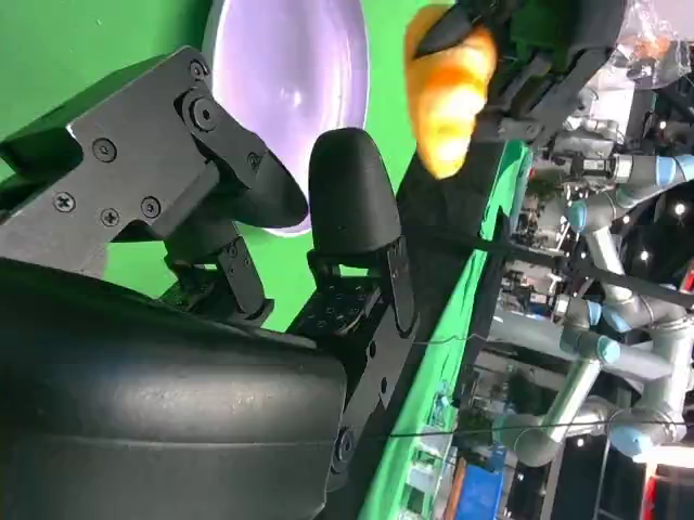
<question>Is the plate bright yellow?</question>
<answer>No, the plate is light purple.</answer>
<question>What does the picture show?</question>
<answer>A black robotic gripper is in front of a green surface with a light purple plate, while another black gripper holds an orange-brown bread-like item and white robot arms with blue joints stand in the background.</answer>
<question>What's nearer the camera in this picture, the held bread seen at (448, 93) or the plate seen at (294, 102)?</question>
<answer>The nearer one is the held bread.</answer>
